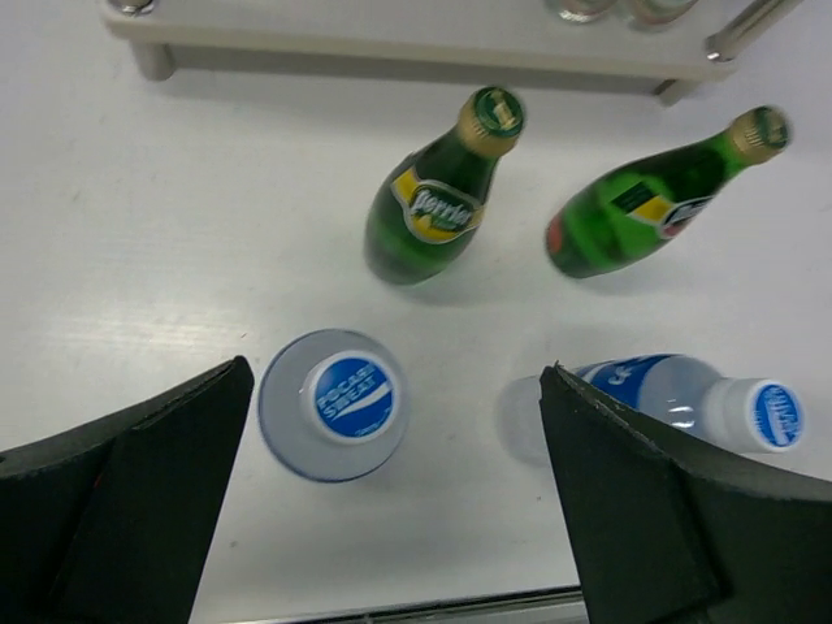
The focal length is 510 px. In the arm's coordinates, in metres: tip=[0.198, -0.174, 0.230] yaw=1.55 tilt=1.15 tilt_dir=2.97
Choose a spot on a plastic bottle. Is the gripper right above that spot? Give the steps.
Plastic bottle: pixel (333, 406)
Spot straight below the gripper: (381, 381)
Offset right in the image ≈ -0.015 m
Offset up in the image ≈ -0.008 m
Image right, in the arm's axes = (cos(yaw), sin(yaw)) = (cos(1.55), sin(1.55)) = (0.021, 1.000)
Image up, in the arm's axes = (-sin(yaw), cos(yaw)) = (-1.000, 0.021)
Move = offset right × image right + offset up × image up = -0.015 × (0.021, 1.000) + (-0.008) × (-1.000, 0.021) = (0.008, -0.015) m
New position = tip + move = (0.198, -0.174) + (0.008, -0.015) = (0.206, -0.189) m
Length of the move = √(0.008² + (-0.015)²) = 0.017 m
Lined up (within 0.02 m)? 0.017 < 0.02, so yes
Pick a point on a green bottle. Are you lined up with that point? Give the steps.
Green bottle: pixel (631, 211)
Spot straight below the gripper: (381, 381)
Offset right in the image ≈ 0.187 m
Offset up in the image ≈ 0.129 m
Image right, in the arm's axes = (cos(yaw), sin(yaw)) = (cos(1.55), sin(1.55)) = (0.021, 1.000)
Image up, in the arm's axes = (-sin(yaw), cos(yaw)) = (-1.000, 0.021)
Move = offset right × image right + offset up × image up = 0.187 × (0.021, 1.000) + 0.129 × (-1.000, 0.021) = (-0.125, 0.190) m
New position = tip + move = (0.198, -0.174) + (-0.125, 0.190) = (0.073, 0.016) m
Length of the move = √((-0.125)² + 0.190²) = 0.227 m
Lined up (within 0.02 m)? 0.227 ≥ 0.02, so no
